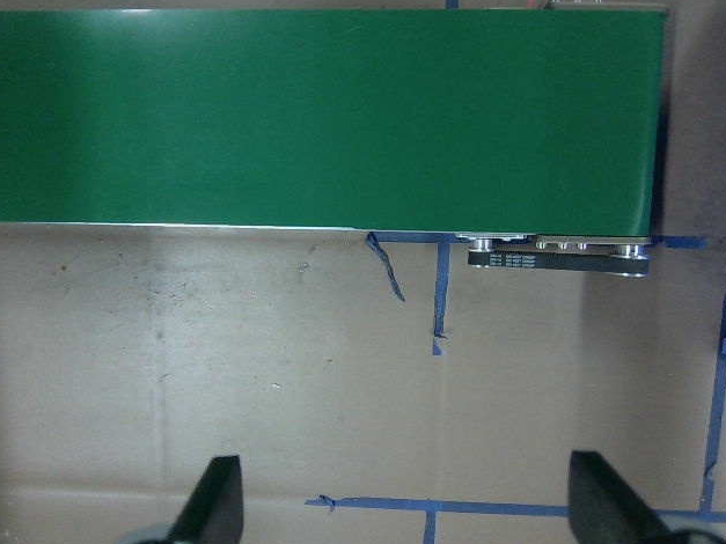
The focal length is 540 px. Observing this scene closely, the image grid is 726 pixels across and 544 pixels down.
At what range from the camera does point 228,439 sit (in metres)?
0.484

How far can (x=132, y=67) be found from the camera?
0.376 metres

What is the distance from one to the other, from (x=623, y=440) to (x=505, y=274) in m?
0.180

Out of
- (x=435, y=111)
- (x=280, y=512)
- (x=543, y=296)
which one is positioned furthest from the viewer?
(x=280, y=512)

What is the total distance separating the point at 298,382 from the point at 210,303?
10.3 cm

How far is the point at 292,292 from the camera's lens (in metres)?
0.465

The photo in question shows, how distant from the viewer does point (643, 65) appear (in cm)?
36.0

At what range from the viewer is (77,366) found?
0.482 m

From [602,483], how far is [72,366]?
478 millimetres

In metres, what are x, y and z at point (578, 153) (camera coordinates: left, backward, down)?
(-0.147, -0.369, -0.081)

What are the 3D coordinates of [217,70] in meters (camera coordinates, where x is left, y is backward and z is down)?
(0.101, -0.374, -0.140)

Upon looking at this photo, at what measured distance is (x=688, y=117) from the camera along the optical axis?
43.0 centimetres

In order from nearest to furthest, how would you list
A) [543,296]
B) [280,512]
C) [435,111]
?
[435,111], [543,296], [280,512]

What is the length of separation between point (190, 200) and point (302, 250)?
10.9cm

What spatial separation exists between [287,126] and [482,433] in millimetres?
305

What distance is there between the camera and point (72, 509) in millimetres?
500

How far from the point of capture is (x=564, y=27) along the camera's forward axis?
1.179ft

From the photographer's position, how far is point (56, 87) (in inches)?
14.97

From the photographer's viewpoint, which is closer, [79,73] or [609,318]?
[79,73]

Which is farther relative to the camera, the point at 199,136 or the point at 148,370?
the point at 148,370

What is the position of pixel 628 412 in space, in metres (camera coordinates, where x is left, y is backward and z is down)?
(-0.229, -0.465, 0.122)

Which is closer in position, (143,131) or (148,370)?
(143,131)

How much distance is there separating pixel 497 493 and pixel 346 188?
1.001 ft
